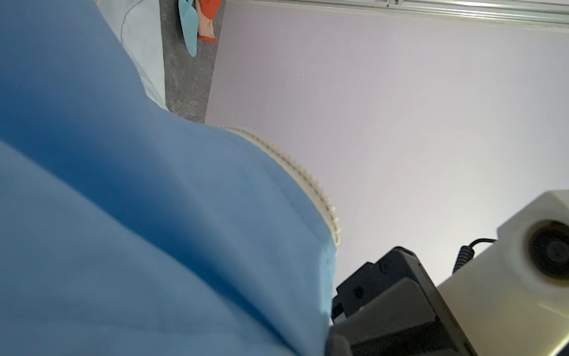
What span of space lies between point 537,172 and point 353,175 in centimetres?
38.6

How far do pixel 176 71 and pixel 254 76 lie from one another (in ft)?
0.785

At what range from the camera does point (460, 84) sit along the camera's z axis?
2.331ft

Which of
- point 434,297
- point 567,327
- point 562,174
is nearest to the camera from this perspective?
point 567,327

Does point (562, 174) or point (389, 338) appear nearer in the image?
point (389, 338)

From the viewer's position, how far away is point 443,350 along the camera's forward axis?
4.51 inches

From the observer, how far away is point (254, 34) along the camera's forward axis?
0.802 metres

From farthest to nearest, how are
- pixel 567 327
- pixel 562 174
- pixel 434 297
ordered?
pixel 562 174 → pixel 434 297 → pixel 567 327

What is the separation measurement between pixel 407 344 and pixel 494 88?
0.748 m

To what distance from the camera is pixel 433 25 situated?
2.382 feet

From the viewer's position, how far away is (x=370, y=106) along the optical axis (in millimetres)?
746

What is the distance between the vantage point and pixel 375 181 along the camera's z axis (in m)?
0.736

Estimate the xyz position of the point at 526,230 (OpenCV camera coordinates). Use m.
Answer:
(0.082, 0.016, 0.107)

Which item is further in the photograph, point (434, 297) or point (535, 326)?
point (434, 297)

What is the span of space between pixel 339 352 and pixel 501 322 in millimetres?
71

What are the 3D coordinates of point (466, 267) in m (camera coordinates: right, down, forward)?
(0.072, 0.033, 0.127)

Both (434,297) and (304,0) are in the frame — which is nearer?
(434,297)

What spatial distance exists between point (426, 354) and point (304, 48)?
74.9cm

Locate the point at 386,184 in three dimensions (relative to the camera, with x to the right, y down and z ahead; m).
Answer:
(0.230, 0.014, 0.731)

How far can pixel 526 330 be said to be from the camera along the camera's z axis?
4.32 inches

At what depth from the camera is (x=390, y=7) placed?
73.2cm

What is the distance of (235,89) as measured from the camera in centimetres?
80.3

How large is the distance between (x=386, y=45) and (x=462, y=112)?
218mm
